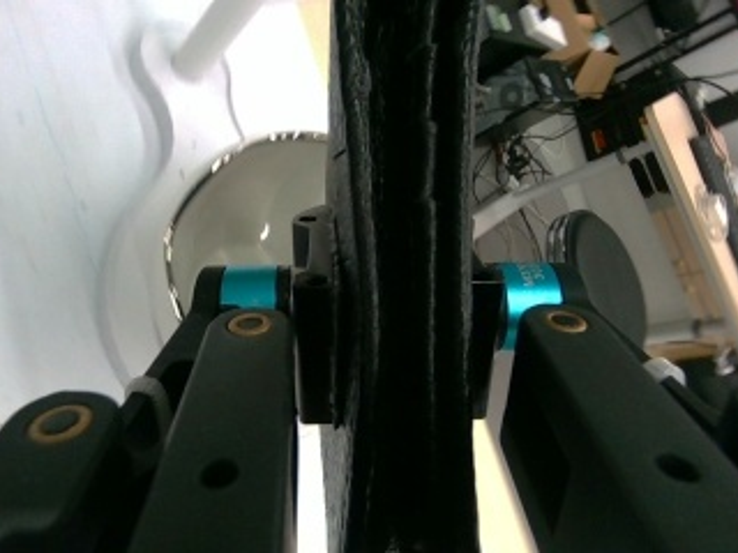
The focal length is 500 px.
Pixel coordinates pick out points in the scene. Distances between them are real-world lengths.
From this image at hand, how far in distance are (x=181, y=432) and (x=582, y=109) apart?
9.166 feet

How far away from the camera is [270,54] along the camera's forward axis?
1.171ft

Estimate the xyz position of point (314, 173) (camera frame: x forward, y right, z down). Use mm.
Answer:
(243, -27, -50)

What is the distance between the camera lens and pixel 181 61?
27.9cm

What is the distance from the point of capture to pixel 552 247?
3.005 feet

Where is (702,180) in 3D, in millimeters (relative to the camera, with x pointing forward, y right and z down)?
(1240, 793, -229)

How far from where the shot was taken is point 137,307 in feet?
0.762

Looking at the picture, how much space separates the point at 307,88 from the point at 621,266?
33.81 inches

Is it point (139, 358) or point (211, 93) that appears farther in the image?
point (211, 93)

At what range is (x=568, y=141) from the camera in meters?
2.387

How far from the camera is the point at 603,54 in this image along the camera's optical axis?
7.372 ft

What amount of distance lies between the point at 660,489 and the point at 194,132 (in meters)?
0.283

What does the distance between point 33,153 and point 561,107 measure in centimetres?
170.0

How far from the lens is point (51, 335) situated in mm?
216

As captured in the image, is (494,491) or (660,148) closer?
(494,491)

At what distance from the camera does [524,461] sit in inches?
2.99

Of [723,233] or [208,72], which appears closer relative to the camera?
[208,72]
